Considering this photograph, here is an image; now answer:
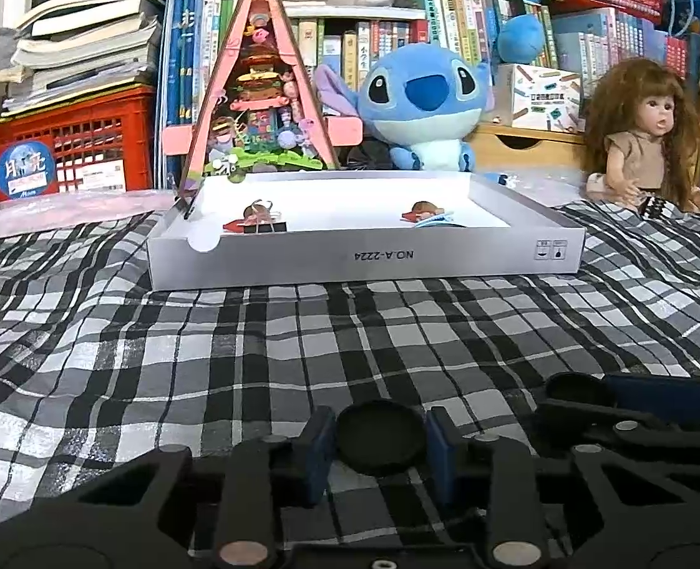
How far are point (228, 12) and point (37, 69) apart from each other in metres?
0.266

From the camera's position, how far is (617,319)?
26.0 cm

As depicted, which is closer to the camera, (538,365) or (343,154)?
(538,365)

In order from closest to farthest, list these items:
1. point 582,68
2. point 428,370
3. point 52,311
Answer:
point 428,370
point 52,311
point 582,68

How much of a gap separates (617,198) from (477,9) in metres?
0.355

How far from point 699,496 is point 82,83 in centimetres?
63.6

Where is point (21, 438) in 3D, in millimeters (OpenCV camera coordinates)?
(-133, 59, 145)

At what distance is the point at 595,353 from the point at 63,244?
417 millimetres

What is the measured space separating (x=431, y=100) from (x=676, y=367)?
37.5cm

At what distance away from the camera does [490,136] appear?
0.615 meters

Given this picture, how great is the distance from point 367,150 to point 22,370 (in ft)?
1.544

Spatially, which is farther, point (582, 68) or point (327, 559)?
point (582, 68)

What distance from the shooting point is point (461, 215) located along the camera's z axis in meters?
0.457

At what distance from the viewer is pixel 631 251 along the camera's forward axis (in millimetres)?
345

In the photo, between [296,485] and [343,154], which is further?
[343,154]

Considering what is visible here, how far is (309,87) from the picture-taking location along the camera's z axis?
0.459 m

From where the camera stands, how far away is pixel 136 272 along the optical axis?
0.963 feet

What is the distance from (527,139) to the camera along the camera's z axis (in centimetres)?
62.4

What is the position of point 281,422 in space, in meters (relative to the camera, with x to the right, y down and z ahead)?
(-0.027, 0.054, 0.176)

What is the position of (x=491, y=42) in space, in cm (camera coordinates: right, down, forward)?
(21.1, -37.6, 62.4)

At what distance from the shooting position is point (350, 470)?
153 millimetres

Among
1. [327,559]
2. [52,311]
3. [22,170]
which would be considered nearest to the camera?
[327,559]

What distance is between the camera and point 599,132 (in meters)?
0.574
